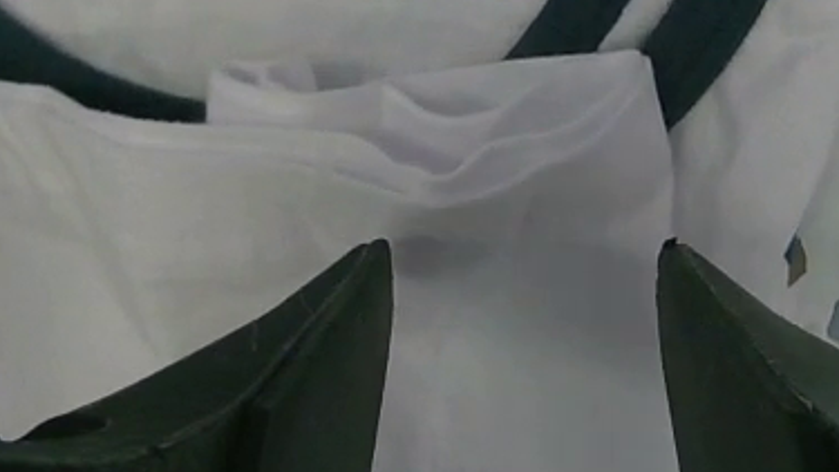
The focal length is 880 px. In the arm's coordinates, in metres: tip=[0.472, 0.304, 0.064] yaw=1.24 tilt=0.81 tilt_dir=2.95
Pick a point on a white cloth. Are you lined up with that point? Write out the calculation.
White cloth: pixel (16, 251)
Spot straight below the gripper: (545, 236)
Gap right in the image ≈ -0.132 m
Gap up in the image ≈ -0.009 m
Image right, in the arm's axes = (cos(yaw), sin(yaw)) = (cos(1.24), sin(1.24)) = (0.325, 0.946)
Image up, in the arm's axes = (-sin(yaw), cos(yaw)) = (-0.946, 0.325)
Move = gap right × image right + gap up × image up = -0.132 × (0.325, 0.946) + (-0.009) × (-0.946, 0.325) = (-0.034, -0.128) m
Goal = tip + move = (0.472, 0.304) + (-0.034, -0.128) = (0.438, 0.176) m
Distance to move = √((-0.034)² + (-0.128)²) = 0.132 m
Lined up (within 0.02 m)? 0.132 ≥ 0.02, so no
